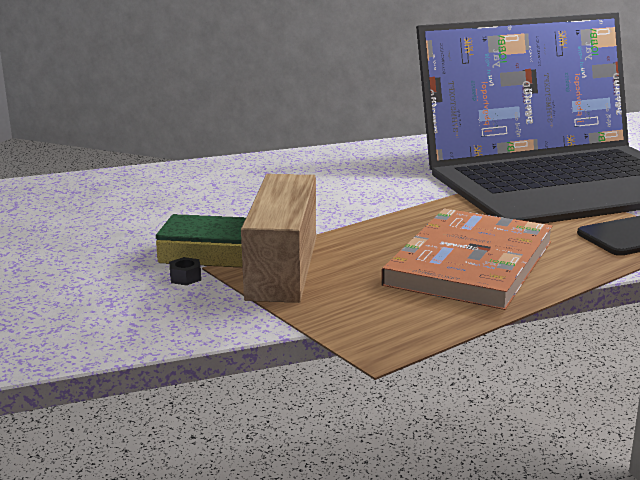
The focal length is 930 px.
Operator: Estimate the true distance between the sponge at column 201, row 240 and the spot at column 348, row 262.
A. 34.5 cm
B. 16.2 cm
Robot: B. 16.2 cm
Operator: What distance separates the block at column 279, row 238 from the camera?
A. 176.6 cm
B. 669.2 cm
C. 90.7 cm
D. 343.8 cm
Robot: C. 90.7 cm
Operator: How far does the camera sit from the laptop at column 530, row 116?
A. 133.3 cm
B. 76.0 cm
Robot: A. 133.3 cm
